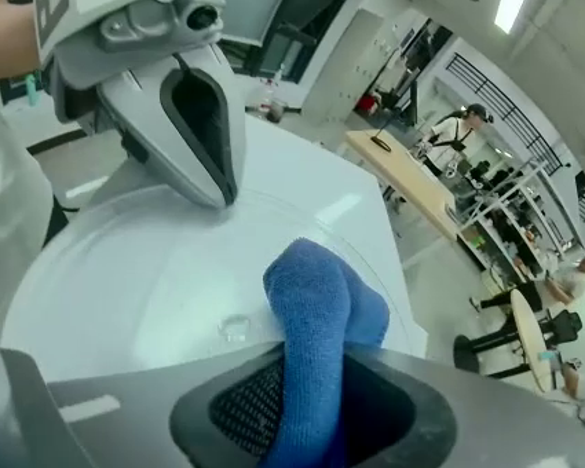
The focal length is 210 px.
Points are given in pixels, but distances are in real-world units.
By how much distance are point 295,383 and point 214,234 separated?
0.11 m

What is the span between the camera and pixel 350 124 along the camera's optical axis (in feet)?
11.44

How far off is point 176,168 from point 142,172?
0.07 metres

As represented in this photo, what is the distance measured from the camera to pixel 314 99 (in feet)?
9.20

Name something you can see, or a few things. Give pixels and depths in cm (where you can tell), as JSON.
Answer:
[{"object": "glass turntable plate", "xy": [130, 296]}, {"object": "soft blue cloth", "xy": [314, 307], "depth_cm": 8.7}]

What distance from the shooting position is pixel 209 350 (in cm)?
10.2

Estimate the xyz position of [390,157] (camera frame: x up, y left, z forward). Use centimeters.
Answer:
(56.4, -69.7, 134.9)

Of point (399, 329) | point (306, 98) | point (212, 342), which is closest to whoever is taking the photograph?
point (212, 342)

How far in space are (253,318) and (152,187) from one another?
123 mm

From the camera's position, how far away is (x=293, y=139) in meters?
0.29

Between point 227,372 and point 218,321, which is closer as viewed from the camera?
point 227,372

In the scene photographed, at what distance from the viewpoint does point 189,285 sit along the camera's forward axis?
0.391 ft

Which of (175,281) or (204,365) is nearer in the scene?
(204,365)

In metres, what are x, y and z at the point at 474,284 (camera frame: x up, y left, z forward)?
(-0.783, -2.817, 2.453)

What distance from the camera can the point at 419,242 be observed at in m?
2.36

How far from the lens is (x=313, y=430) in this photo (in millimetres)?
57

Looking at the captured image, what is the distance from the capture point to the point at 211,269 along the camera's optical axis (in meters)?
0.13
